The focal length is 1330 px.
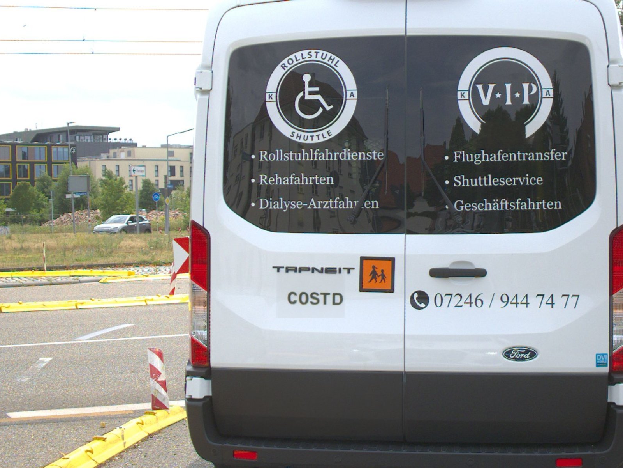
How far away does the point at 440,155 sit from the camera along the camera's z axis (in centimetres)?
543

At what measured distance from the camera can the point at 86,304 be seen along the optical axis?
17807mm

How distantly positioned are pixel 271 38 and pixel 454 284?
1.28m

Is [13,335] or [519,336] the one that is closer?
[519,336]

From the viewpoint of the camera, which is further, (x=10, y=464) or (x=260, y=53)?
(x=10, y=464)

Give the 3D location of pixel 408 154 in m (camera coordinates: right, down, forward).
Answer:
(0.39, -0.32, 5.37)

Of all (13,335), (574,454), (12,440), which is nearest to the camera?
(574,454)

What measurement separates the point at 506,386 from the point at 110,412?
16.5 feet

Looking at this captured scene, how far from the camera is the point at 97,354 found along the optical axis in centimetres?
1316

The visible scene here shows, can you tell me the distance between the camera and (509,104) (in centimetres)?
542

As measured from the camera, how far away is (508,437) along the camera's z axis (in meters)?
5.34

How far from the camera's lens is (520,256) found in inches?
211

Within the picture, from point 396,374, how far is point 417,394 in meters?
0.13

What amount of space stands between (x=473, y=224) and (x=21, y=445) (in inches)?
166

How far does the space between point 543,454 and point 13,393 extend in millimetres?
6277

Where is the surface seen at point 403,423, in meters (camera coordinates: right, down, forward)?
(0.37, 0.76, 5.37)

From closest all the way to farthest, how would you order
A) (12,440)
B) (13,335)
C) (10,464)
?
(10,464)
(12,440)
(13,335)

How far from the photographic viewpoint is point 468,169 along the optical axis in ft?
17.6

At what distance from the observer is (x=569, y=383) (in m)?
5.34

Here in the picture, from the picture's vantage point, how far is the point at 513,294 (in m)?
5.36

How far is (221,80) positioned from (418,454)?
5.71ft

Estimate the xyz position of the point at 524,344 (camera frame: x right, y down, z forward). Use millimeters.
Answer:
(852, 440, 5339)
